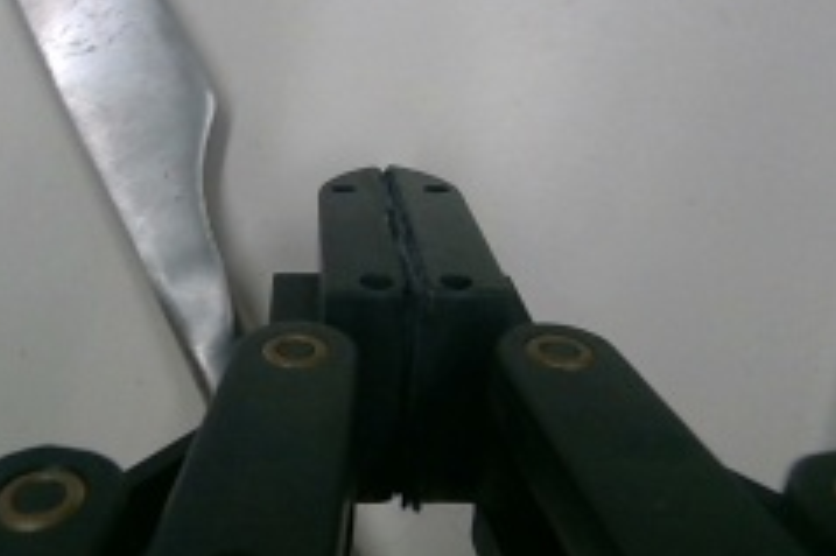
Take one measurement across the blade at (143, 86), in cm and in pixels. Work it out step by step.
Physical size ~ 2.2 cm
Endpoints: (76, 119), (199, 59)
Size in pixels = sqrt((199 - 76)**2 + (119 - 59)**2) = 137 px
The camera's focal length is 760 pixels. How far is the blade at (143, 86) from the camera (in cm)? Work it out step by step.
Depth = focal length * physical size / size in pixels = 760 * 2.2 / 137 = 12.2 cm
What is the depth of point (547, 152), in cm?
12.5
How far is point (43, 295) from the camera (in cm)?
12.2
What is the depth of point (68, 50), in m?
0.12
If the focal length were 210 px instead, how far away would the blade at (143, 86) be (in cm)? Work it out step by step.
Depth = focal length * physical size / size in pixels = 210 * 2.2 / 137 = 3.4 cm
